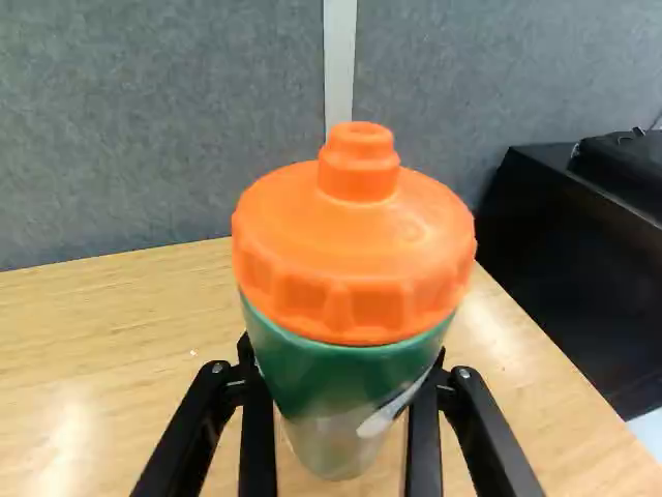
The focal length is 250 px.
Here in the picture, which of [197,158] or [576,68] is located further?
[576,68]

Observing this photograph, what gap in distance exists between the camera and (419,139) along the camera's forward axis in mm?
428

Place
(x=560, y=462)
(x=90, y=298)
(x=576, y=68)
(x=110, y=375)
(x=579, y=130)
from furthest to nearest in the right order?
(x=579, y=130) → (x=576, y=68) → (x=90, y=298) → (x=110, y=375) → (x=560, y=462)

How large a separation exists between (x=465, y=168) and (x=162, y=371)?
0.59 metres

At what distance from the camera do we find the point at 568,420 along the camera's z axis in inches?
9.25

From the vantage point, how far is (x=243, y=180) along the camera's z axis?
0.39 meters

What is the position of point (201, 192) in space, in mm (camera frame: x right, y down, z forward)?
(-216, -105, 384)

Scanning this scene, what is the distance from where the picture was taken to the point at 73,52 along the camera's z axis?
0.810 feet

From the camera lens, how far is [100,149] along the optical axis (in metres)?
0.31

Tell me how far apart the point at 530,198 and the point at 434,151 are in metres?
0.20

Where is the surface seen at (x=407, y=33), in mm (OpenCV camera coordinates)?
(88, -298, 320)

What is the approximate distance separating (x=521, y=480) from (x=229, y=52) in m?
0.42

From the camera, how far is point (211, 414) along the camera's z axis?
0.10m

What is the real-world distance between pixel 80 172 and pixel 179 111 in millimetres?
161

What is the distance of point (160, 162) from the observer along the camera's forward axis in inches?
13.48

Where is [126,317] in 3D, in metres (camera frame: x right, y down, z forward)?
(-0.265, 0.071, 0.304)

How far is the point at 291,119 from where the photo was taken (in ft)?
1.15

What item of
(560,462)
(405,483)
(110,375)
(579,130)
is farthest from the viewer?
(579,130)

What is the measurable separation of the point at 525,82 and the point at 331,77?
1.124 feet

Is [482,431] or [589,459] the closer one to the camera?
[482,431]

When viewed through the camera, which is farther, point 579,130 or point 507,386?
point 579,130

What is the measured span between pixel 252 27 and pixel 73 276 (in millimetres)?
411

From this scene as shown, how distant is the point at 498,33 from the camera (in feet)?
1.14
